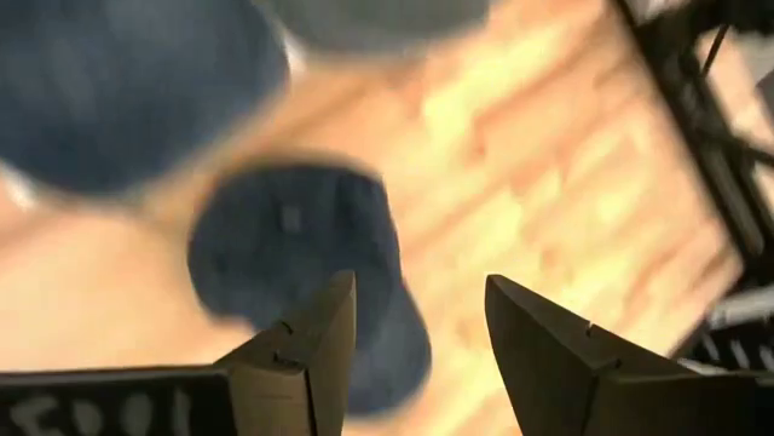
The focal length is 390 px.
1. Would you say the hat near x=296, y=260 is left or right of the gripper?
left
2. How far forward, along the gripper's axis, is the hat near x=296, y=260 from the tips of the jaws? Answer in centimeters. Round it. Leave out the unit.
24
